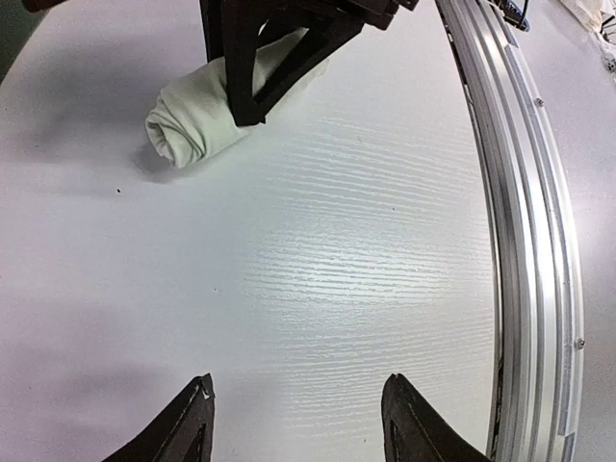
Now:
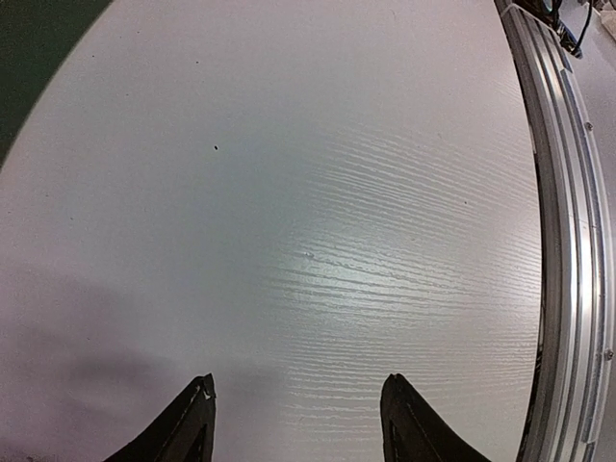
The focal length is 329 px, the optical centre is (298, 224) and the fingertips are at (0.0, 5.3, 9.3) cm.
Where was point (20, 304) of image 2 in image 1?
out of view
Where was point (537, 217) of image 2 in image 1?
[483, 205]
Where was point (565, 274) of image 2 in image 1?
[521, 262]
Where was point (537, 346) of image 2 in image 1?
[497, 332]
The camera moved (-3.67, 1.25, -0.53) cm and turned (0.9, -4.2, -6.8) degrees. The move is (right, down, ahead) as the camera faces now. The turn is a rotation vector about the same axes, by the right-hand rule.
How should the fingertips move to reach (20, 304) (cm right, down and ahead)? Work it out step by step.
In image 1: out of view, so can't triangulate
Depth by eye ≈ 13.5 cm
Right of the camera ≈ -15.7 cm
Down from the camera ≈ 4.5 cm
Offset = (right, down, depth) − fingertips = (-15.7, 4.5, 13.5) − (0.0, 5.3, 9.3) = (-15.7, -0.8, 4.2) cm
Between the fingers? no
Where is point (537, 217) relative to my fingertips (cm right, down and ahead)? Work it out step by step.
In image 1: (483, 205)
Lens distortion: too large to triangulate
Depth by eye ≈ 22.2 cm
Right of the camera ≈ 19.7 cm
Down from the camera ≈ -0.6 cm
Offset = (right, down, depth) − fingertips = (19.7, -0.6, 22.2) − (0.0, 5.3, 9.3) = (19.7, -5.9, 12.9) cm
Between the fingers? no
